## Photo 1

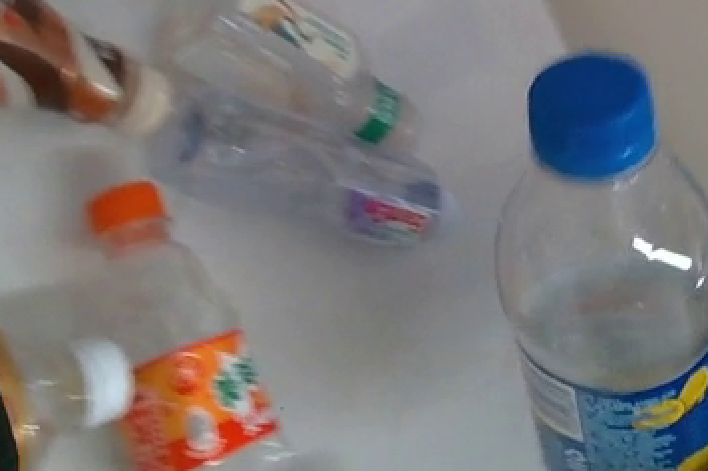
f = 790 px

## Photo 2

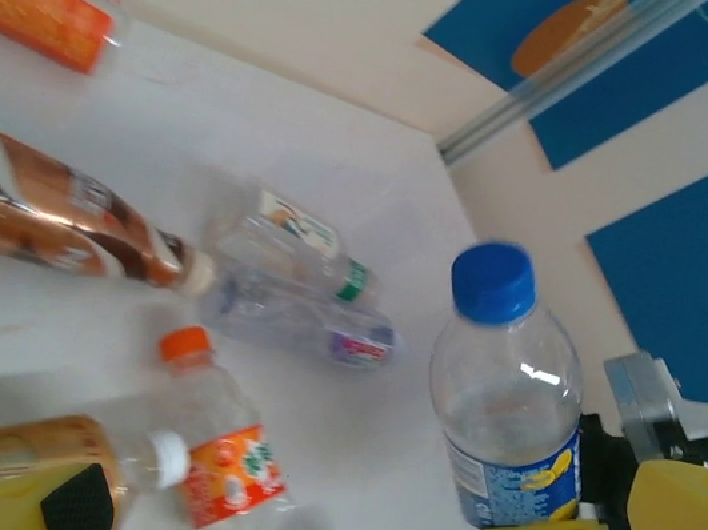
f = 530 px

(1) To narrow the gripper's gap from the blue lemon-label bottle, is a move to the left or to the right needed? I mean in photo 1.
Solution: right
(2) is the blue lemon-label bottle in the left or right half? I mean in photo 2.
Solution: right
